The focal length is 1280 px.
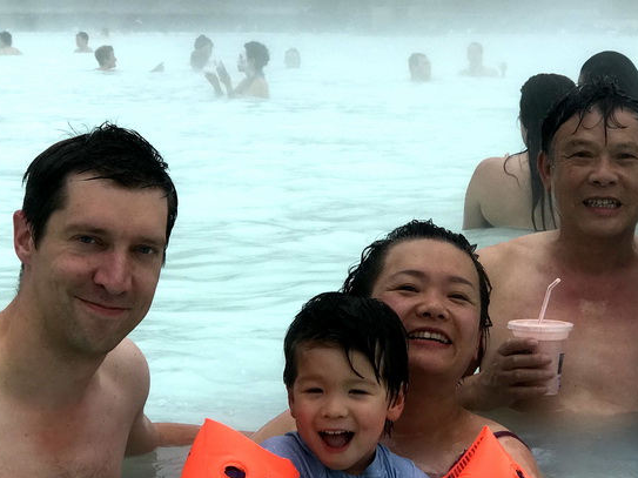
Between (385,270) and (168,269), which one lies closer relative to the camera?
(385,270)

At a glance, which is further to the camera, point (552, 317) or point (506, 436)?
point (552, 317)

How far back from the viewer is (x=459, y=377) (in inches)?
124

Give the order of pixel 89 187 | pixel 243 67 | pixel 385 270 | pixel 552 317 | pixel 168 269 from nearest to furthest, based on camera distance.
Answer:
pixel 89 187 → pixel 385 270 → pixel 552 317 → pixel 168 269 → pixel 243 67

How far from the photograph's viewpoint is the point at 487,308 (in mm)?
3337

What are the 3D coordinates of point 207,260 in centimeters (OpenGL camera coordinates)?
(-60, -11, -701)

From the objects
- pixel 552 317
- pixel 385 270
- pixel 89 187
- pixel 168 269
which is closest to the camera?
pixel 89 187

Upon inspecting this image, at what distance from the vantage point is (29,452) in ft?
9.14

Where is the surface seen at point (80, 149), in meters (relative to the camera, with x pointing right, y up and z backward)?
(-0.49, 0.18, -2.65)

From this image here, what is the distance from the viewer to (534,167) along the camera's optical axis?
224 inches

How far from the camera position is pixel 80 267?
8.41ft

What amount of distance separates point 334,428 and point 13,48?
23.8 m

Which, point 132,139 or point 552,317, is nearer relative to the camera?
point 132,139

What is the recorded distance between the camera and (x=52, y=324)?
263cm

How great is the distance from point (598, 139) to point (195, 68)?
56.5 ft

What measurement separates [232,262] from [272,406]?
2632mm

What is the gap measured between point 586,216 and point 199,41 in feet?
56.6

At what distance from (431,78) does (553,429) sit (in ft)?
55.7

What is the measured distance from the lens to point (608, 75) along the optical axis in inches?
208

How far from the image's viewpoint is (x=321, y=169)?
1042 centimetres

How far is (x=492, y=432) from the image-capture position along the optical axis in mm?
3136

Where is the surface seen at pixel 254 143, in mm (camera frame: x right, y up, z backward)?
(-611, 902, -12185)

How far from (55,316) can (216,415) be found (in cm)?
173
